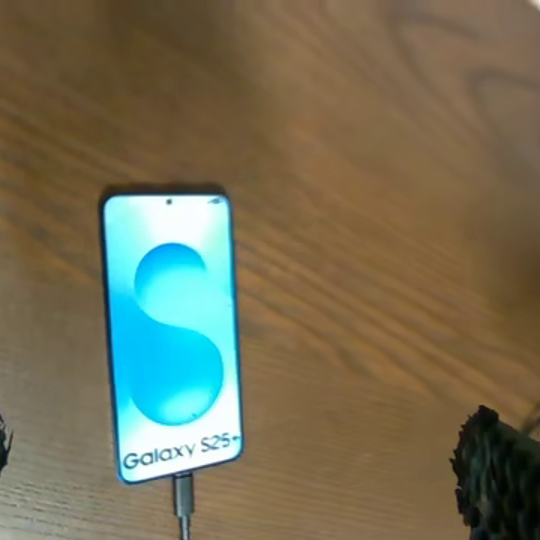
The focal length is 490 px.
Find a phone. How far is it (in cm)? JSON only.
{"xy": [167, 230], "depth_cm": 26.7}
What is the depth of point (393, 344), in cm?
35.0
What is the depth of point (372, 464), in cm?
34.3
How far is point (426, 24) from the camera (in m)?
0.360
